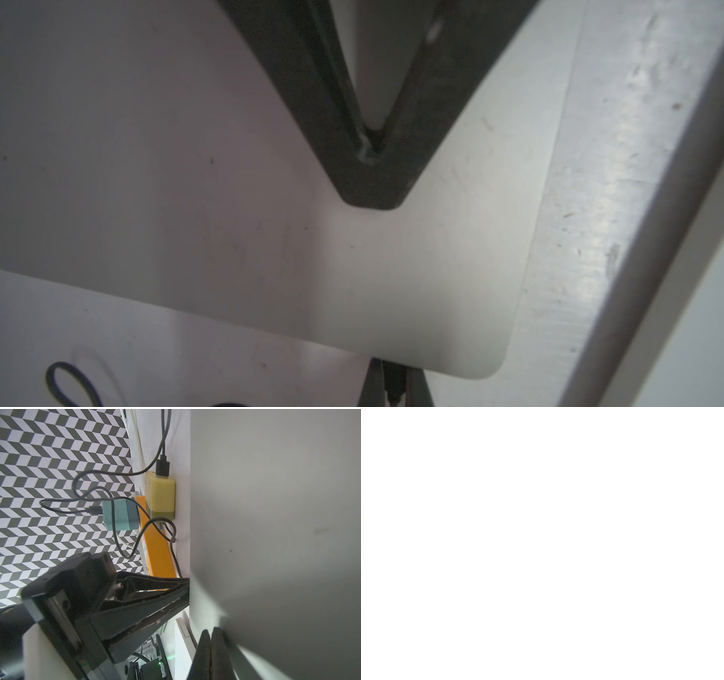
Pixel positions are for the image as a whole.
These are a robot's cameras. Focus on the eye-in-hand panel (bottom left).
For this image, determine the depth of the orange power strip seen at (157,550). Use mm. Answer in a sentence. It's roughly 224 mm from the lens.
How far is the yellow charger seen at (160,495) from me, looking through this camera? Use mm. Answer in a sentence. That's 166 mm.
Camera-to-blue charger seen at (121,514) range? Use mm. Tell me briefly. Looks like 245 mm.
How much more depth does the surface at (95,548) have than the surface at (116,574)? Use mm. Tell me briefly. Close to 447 mm.
